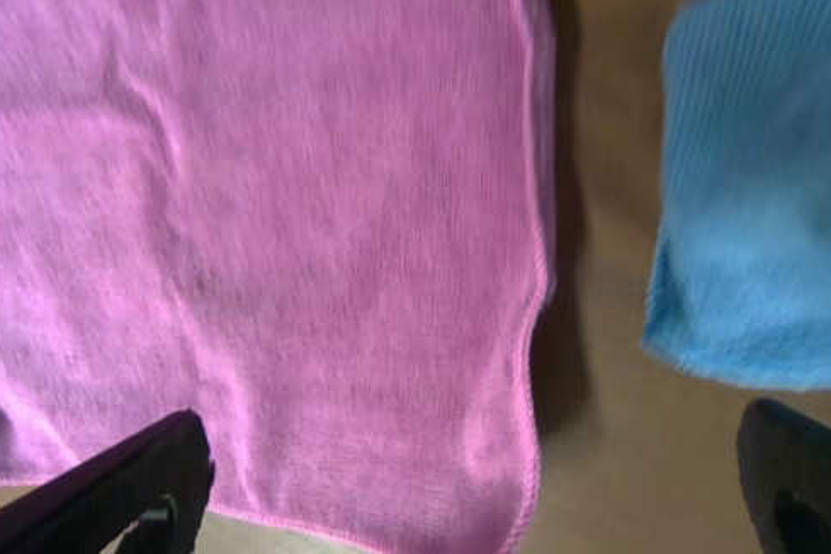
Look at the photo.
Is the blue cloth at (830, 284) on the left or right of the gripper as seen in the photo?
Hmm, right.
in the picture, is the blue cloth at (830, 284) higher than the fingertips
Yes.
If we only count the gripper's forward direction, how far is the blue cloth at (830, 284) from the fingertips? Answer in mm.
About 39mm.
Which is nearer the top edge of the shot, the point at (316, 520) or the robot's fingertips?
The robot's fingertips are nearer the top of the shot than the point at (316, 520).
